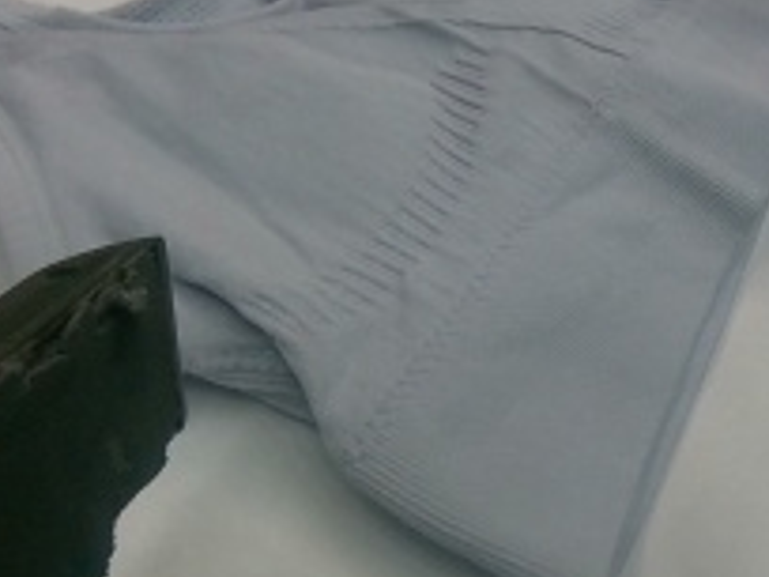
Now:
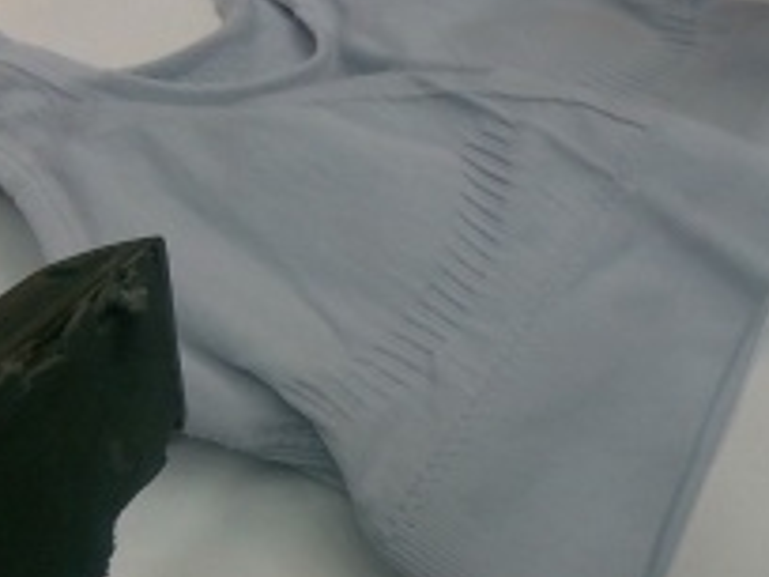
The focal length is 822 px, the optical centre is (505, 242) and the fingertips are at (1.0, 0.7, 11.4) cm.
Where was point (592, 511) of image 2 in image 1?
[575, 432]
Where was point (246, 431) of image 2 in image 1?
[201, 352]
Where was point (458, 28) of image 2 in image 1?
out of view
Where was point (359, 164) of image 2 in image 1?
[325, 88]
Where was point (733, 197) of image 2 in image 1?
[716, 127]
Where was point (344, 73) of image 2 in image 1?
[309, 8]
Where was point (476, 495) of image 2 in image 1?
[451, 414]
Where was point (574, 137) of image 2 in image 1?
[551, 64]
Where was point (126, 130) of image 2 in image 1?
[76, 55]
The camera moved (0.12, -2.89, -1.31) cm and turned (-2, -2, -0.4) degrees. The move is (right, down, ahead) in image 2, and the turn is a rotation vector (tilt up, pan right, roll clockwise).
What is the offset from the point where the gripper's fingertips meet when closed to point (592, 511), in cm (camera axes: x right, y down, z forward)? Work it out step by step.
Match in image 1: (575, 432)
Lens distortion: small
With the camera's turn undone = (575, 432) rotated by (2, 2, 0.4) degrees = (602, 403)
Parallax in y = 403 - 511 = -108 px
Pixels from centre = 403 - 242 = 161 px
Depth = (focal length × move down - pixels from centre × move ahead) / parallax = (822 × (-2.89) - 161 × (-1.31)) / (-108) = (-2375.58 - (-210.91)) / (-108) = -2164.67 / (-108) = 20.0 cm
Right of the camera = (x - centre x) × depth / focal length = (592 - 505) × 20.0 / 822 = 2.1 cm
Down from the camera = (y - centre y) × depth / focal length = (511 - 242) × 20.0 / 822 = 6.5 cm
From the fingertips = (right, down, depth) - fingertips = (2.1, 6.5, 20.0) - (1.0, 0.7, 11.4) = (1.1, 5.8, 8.6) cm
Is that point where the fingertips would close? no
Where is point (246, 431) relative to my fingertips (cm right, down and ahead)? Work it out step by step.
Match in image 1: (201, 352)
Lens distortion: small
With the camera's turn undone = (201, 352) rotated by (2, 2, 0.4) degrees = (234, 320)
Parallax in y = 320 - 431 = -111 px
Pixels from centre = 320 - 242 = 78 px
Depth = (focal length × move down - pixels from centre × move ahead) / parallax = (822 × (-2.89) - 78 × (-1.31)) / (-111) = (-2375.58 - (-102.18)) / (-111) = -2273.4 / (-111) = 20.5 cm
Right of the camera = (x - centre x) × depth / focal length = (246 - 505) × 20.5 / 822 = -6.5 cm
Down from the camera = (y - centre y) × depth / focal length = (431 - 242) × 20.5 / 822 = 4.7 cm
From the fingertips = (right, down, depth) - fingertips = (-6.5, 4.7, 20.5) - (1.0, 0.7, 11.4) = (-7.5, 4.0, 9.1) cm
Is that point where the fingertips would close? no
